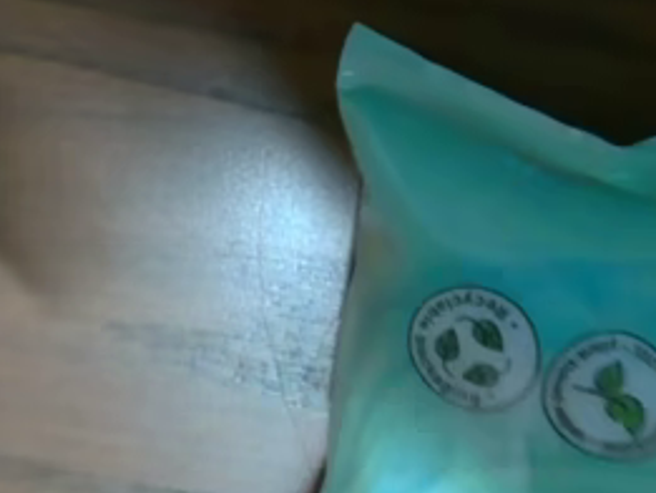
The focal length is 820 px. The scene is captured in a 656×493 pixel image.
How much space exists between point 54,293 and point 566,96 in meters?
0.075

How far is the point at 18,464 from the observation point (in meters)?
0.134

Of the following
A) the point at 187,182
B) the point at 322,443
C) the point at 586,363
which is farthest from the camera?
the point at 322,443

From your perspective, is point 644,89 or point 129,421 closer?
point 644,89

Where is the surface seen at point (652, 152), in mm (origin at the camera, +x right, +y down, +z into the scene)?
(32, -9, 85)

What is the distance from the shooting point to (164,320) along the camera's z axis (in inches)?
4.70

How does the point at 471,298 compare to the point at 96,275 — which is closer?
the point at 471,298

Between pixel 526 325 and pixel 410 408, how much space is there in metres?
0.017

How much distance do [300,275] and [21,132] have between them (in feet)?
0.139

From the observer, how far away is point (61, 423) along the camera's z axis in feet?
0.424

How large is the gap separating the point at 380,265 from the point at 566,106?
31 mm

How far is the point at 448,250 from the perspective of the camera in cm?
8.9

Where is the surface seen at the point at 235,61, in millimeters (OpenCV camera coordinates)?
(-12, -23, 101)

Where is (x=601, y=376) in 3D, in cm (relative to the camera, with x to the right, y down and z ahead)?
(2.8, 1.3, 8.6)

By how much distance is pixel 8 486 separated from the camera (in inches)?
5.38

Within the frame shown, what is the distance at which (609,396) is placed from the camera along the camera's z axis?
0.086 meters

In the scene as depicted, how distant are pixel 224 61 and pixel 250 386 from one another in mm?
50

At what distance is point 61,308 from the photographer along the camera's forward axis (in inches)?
4.67

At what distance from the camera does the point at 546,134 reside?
0.084 metres

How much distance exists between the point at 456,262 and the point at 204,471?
0.067m

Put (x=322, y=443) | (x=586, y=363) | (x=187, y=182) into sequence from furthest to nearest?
(x=322, y=443) > (x=187, y=182) > (x=586, y=363)

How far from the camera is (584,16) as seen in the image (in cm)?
9.8

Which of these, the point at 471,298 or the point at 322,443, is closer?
the point at 471,298
